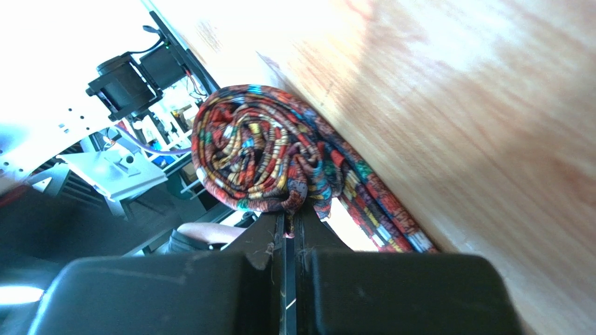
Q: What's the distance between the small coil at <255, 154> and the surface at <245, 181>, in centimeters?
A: 1.2 cm
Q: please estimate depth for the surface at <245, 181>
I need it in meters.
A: 0.120 m
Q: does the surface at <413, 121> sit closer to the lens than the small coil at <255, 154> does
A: yes
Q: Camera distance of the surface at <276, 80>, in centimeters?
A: 13.8 cm
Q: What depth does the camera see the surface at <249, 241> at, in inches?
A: 3.4 in
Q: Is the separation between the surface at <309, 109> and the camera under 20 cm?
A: yes
